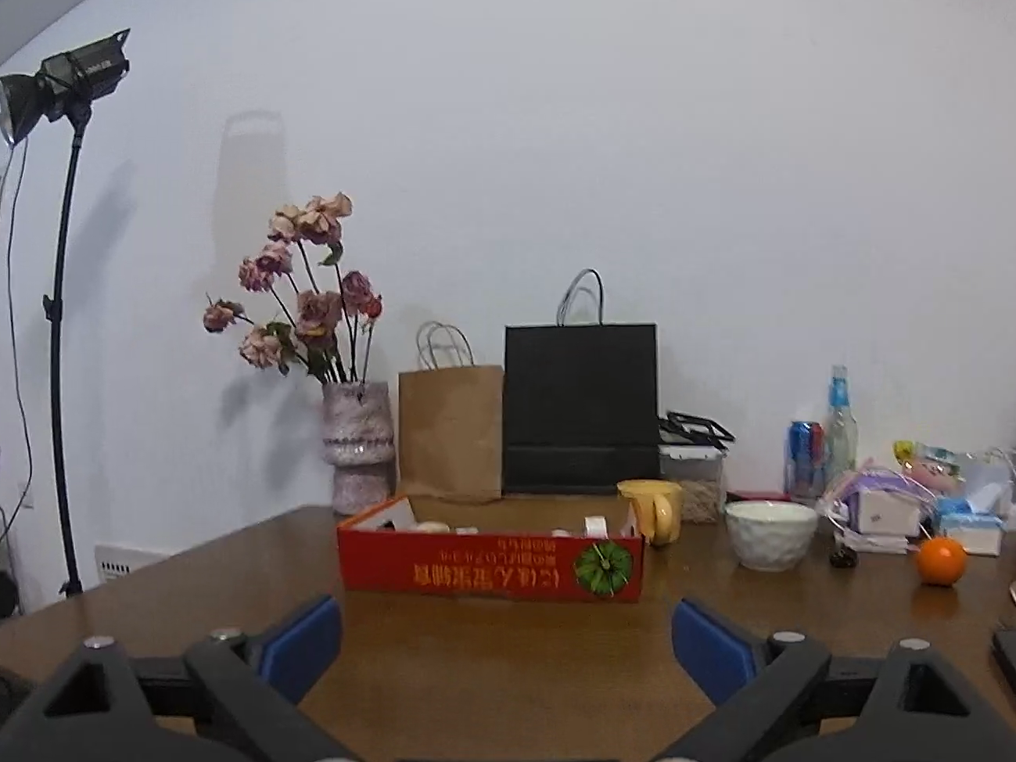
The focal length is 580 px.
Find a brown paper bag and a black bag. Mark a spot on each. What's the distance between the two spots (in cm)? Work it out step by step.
Brown paper bag: pixel (450, 429), depth: about 103.0 cm
Black bag: pixel (580, 404), depth: about 93.7 cm
Gap across the image: about 22.2 cm
Depth gap = 103.0 - 93.7 = 9.3 cm
Distance = sqrt(gap across the image^2 + depth gap^2) = sqrt(22.2^2 + 9.3^2) = 24.1 cm
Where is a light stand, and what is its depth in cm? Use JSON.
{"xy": [55, 308], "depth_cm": 86.2}
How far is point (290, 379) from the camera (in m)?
1.152
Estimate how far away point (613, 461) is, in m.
0.933
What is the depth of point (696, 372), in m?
1.001
